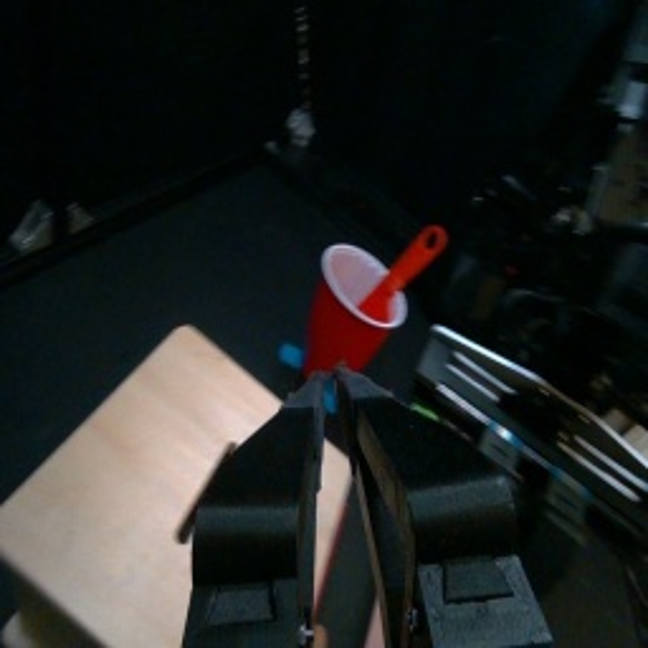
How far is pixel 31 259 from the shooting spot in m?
0.374

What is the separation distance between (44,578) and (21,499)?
0.031 metres

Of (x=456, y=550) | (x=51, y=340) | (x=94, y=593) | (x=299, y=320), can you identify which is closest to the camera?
(x=456, y=550)

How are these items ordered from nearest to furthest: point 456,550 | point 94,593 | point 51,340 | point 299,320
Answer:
1. point 456,550
2. point 94,593
3. point 51,340
4. point 299,320

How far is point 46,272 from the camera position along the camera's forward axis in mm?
380

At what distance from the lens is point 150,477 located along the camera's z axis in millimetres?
212

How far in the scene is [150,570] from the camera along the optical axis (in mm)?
190

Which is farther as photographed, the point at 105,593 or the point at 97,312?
the point at 97,312

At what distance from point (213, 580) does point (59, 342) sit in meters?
0.352

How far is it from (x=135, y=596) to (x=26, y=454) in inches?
6.82

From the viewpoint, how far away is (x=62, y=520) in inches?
7.29

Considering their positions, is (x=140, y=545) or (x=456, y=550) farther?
(x=140, y=545)

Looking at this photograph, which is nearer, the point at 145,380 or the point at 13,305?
the point at 145,380

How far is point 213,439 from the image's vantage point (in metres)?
0.238

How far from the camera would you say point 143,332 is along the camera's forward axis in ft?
1.275

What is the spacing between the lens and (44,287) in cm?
37.0

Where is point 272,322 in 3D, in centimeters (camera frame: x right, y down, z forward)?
(-6.3, -0.4, 47.0)

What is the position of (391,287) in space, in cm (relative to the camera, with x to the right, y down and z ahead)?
(7.1, -3.2, 43.1)

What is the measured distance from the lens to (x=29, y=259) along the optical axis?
0.373m

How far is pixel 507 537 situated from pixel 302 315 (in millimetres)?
435

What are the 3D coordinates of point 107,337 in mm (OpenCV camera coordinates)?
(-204, 8, 369)

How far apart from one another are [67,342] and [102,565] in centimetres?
22.2
